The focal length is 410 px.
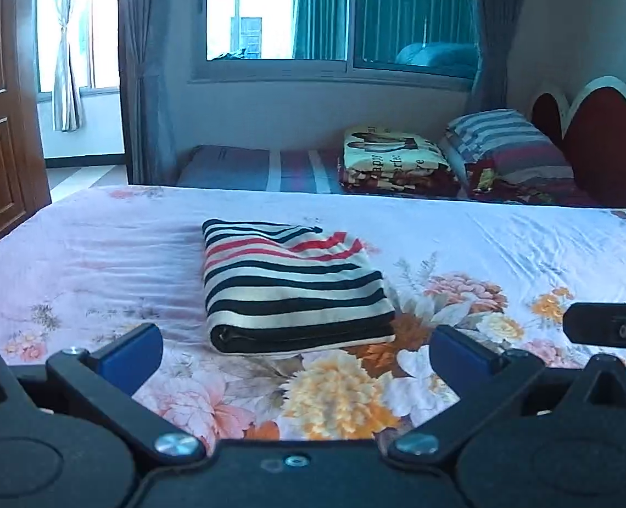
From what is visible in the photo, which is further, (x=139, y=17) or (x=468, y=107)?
(x=468, y=107)

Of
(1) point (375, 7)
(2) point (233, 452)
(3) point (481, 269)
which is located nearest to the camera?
(2) point (233, 452)

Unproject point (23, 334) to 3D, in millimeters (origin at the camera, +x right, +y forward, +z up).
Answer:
(-213, 240, -64)

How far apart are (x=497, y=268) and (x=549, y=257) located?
0.097 metres

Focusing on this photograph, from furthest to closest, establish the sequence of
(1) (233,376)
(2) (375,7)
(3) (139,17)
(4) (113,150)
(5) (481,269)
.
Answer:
(4) (113,150) > (2) (375,7) > (3) (139,17) > (5) (481,269) > (1) (233,376)

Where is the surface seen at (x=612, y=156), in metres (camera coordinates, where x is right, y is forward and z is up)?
(1.368, 1.435, 0.417)

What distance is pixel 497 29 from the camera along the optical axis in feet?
5.936

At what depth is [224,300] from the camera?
0.863 ft

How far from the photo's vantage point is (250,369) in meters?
0.245

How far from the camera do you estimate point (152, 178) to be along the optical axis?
6.370 feet

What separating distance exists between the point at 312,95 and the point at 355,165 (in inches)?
25.58

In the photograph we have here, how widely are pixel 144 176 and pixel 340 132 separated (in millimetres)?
1057

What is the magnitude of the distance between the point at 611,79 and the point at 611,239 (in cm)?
144.6

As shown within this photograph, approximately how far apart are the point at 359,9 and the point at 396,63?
0.372 m

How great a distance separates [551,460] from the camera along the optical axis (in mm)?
52

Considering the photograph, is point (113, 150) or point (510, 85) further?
point (113, 150)

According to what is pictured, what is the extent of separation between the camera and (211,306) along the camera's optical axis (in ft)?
0.851

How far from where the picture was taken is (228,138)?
80.43 inches

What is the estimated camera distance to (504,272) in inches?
15.56

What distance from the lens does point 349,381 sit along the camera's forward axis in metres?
0.245

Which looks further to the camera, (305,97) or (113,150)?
(113,150)

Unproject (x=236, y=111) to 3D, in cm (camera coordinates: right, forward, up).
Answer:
(-39.3, 198.8, 73.6)

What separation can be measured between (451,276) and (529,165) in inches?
57.27
